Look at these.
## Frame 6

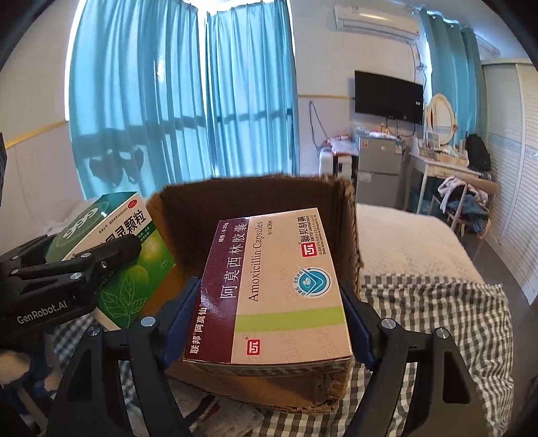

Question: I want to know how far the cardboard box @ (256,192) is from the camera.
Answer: Estimated at 0.24 meters.

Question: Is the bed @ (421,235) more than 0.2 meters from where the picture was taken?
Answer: yes

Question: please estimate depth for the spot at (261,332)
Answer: Close to 0.08 meters.

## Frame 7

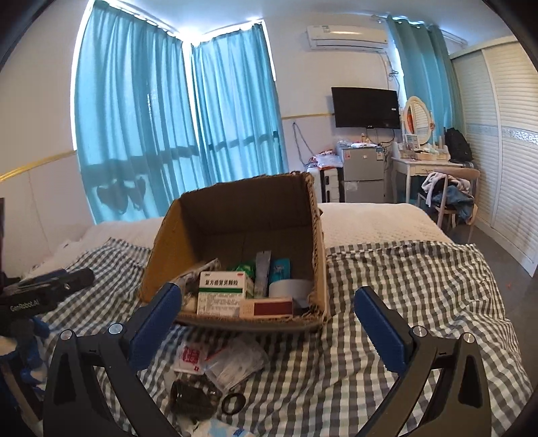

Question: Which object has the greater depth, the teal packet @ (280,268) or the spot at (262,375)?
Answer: The teal packet @ (280,268) sits farther back.

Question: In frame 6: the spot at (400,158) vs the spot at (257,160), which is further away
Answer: It's the spot at (257,160).

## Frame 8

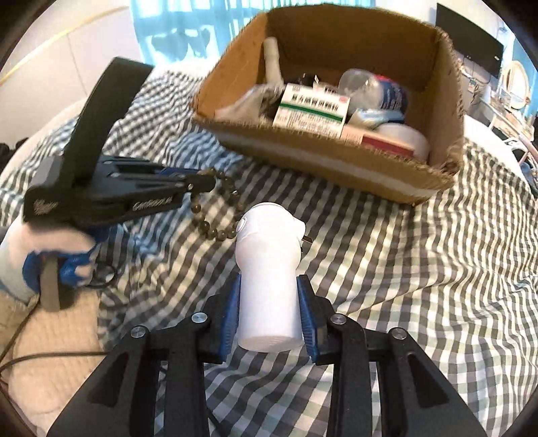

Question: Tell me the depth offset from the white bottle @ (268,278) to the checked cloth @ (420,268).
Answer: The checked cloth @ (420,268) is 0.05 meters farther back.

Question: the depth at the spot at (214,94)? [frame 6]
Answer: 1.81 meters from the camera.

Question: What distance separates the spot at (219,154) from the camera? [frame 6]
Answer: Depth: 2.14 meters.

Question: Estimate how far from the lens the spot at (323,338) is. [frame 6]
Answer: Roughly 0.07 meters from the viewpoint.

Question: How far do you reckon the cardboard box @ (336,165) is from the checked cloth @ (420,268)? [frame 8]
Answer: Roughly 0.13 meters in a straight line.

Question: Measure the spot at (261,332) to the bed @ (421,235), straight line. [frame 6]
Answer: About 0.44 meters apart.

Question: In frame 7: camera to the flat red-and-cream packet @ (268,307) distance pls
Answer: Estimated at 0.25 meters.

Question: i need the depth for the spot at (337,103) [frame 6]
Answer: Its depth is about 1.62 meters.

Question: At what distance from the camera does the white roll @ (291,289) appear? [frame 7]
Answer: 0.28 meters.

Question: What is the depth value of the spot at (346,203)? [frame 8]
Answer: The spot at (346,203) sits about 0.23 meters away.

